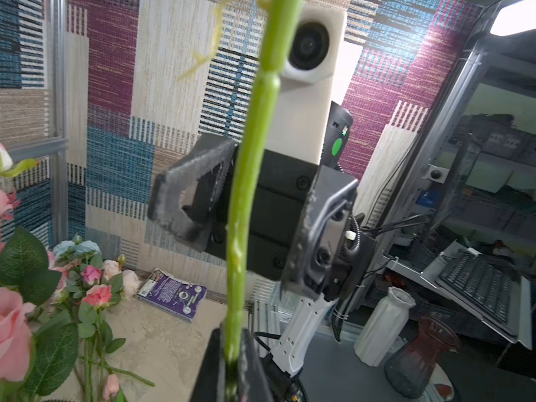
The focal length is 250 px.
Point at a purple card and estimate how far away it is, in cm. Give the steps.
Position in the image: (164, 291)
Endpoints: (145, 281), (197, 304)
Apparent span = sqrt((197 - 145)**2 + (304 - 281)**2) = 57 px
Actual span ~ 18.7 cm
Distance = focal length * actual span / apparent span = 250 * 18.7 / 57 = 82.0 cm
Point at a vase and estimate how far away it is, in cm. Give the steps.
Position in the image: (390, 316)
Endpoints: (361, 360), (405, 292)
Apparent span = sqrt((405 - 361)**2 + (360 - 292)**2) = 81 px
Actual span ~ 24.5 cm
Distance = focal length * actual span / apparent span = 250 * 24.5 / 81 = 75.6 cm
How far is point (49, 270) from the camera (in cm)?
22.4
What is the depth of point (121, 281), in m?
0.77
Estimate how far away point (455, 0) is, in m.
0.56
